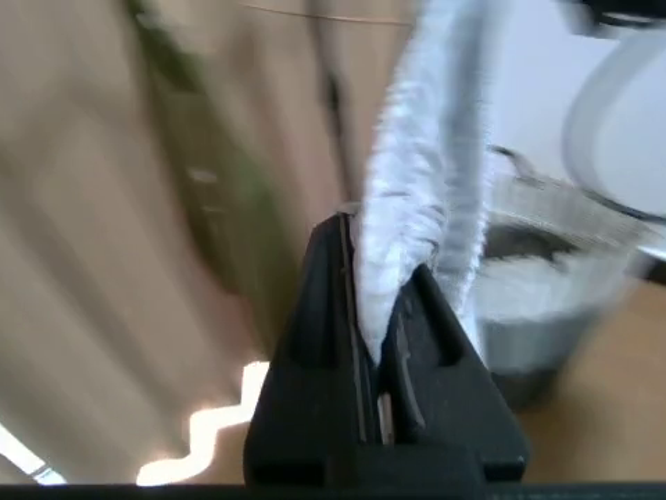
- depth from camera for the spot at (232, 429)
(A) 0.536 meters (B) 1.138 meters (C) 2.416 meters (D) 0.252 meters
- B
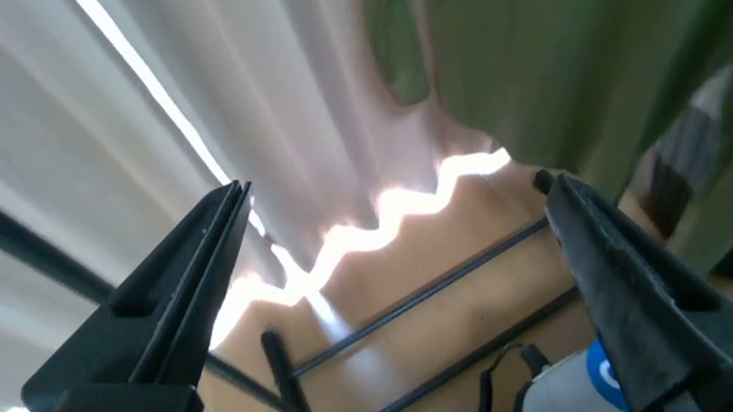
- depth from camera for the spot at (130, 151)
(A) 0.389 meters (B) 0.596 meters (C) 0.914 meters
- B
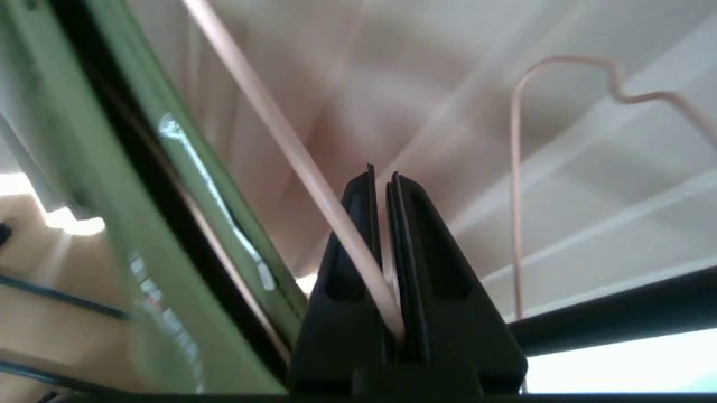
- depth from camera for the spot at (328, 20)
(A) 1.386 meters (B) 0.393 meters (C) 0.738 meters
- B
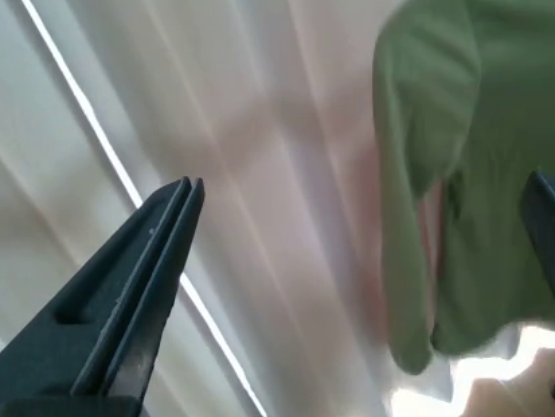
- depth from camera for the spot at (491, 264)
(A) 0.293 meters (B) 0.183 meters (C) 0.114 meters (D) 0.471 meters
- D
